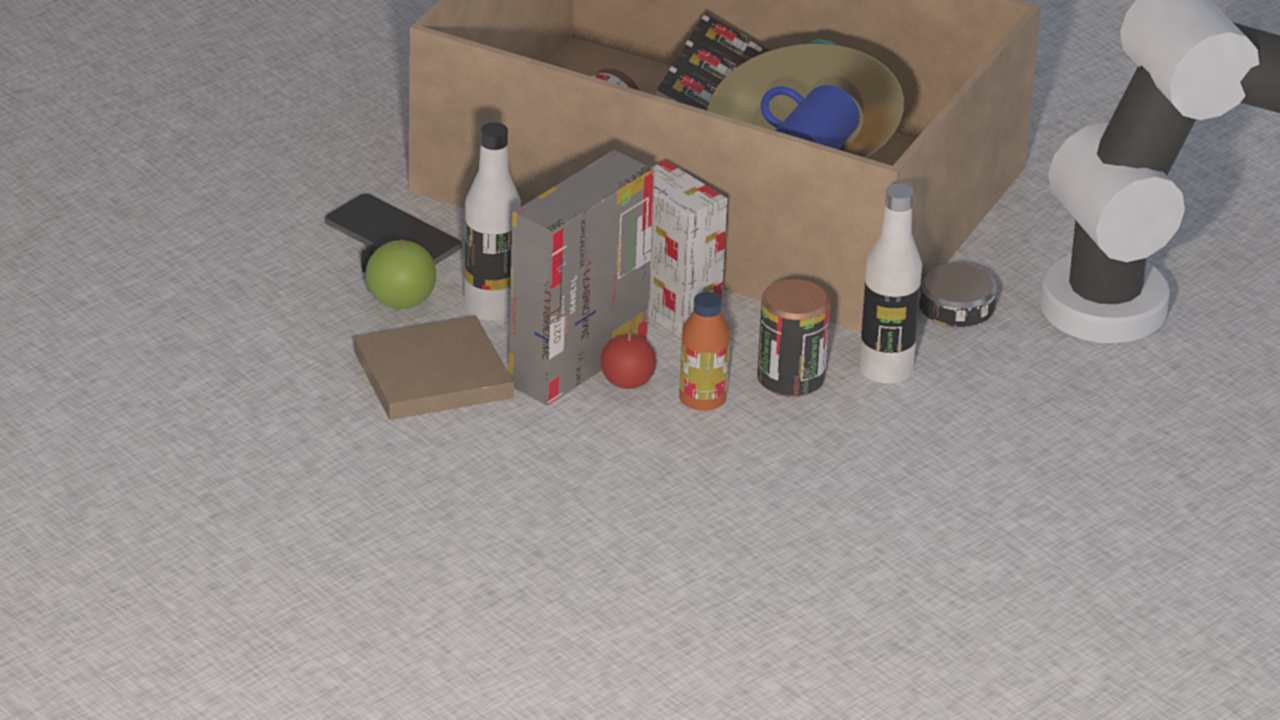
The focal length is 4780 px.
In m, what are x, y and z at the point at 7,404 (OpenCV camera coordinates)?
(-0.678, 0.048, 5.128)

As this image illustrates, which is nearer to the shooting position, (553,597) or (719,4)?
(553,597)

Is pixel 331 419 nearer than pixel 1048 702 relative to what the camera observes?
No

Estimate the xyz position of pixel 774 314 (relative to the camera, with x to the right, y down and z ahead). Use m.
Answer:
(0.144, -0.049, 5.130)

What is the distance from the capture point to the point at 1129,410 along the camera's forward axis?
5188 mm

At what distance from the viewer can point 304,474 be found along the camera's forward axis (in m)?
5.043

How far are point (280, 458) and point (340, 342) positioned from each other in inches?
8.77

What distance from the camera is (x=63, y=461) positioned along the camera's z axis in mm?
5048

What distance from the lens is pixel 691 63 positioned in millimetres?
5512

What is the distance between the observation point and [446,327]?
5236 mm

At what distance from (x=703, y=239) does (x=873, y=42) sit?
0.479 meters

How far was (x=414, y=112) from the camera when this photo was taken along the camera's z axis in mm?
5428

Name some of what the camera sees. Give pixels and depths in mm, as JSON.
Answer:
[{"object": "phone", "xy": [389, 226], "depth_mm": 5418}]

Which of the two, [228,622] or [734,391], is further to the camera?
[734,391]

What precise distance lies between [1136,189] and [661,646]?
0.787 m

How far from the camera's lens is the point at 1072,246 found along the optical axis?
5.297m

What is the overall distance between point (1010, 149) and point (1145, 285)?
27.6 centimetres

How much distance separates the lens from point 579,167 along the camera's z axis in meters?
5.357
